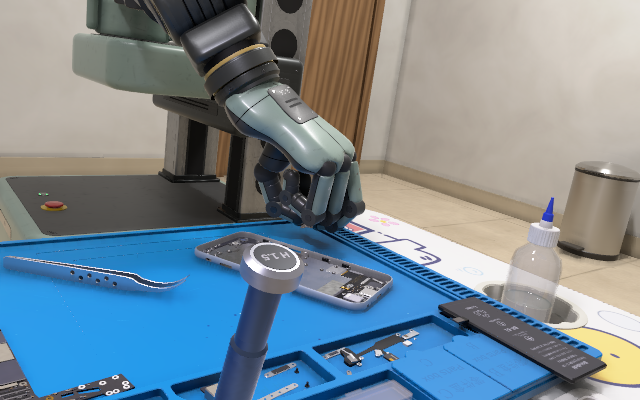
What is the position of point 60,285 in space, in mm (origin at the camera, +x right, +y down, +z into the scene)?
(-162, 53, 331)

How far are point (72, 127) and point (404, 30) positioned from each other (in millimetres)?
2010

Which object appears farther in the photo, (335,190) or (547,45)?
(547,45)

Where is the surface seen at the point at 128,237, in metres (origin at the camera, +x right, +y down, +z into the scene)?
(-0.154, 0.030, 0.428)

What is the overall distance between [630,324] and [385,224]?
0.253 m

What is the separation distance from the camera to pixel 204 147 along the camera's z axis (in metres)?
1.429

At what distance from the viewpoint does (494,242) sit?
2232 mm

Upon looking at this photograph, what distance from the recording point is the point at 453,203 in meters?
2.878

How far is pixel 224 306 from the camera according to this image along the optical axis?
0.335m

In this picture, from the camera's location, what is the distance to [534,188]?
104.84 inches

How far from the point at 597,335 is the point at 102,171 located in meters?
2.328

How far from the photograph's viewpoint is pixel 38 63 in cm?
211.8

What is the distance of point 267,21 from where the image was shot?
3.454ft

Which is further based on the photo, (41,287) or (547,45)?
(547,45)

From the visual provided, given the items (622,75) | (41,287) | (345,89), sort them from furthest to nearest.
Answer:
(345,89) > (622,75) > (41,287)

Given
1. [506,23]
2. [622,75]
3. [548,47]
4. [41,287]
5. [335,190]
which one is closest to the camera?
[41,287]

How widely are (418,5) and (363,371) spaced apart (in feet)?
10.616

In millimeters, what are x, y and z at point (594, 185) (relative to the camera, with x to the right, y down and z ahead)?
(1108, -59, 2145)

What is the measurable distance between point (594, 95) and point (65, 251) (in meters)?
2.539

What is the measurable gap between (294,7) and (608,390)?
0.949 meters

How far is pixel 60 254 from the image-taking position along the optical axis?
14.86 inches

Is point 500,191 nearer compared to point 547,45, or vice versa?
point 547,45

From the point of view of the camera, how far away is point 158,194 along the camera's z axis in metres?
1.264
